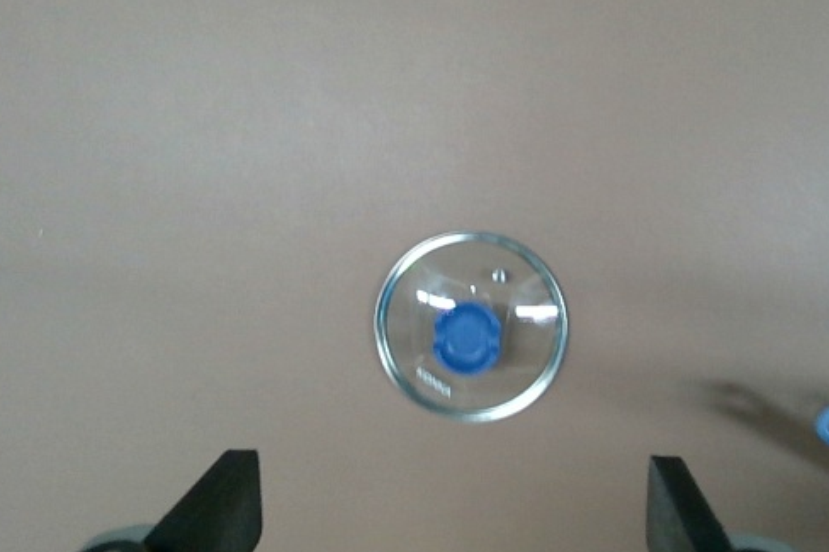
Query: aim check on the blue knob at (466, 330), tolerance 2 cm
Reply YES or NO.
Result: NO
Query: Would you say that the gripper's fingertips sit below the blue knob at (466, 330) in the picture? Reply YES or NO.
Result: YES
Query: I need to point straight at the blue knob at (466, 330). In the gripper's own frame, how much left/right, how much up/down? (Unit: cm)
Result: left 1.5 cm, down 4.1 cm
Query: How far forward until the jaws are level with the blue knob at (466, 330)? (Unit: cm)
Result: 37.7 cm
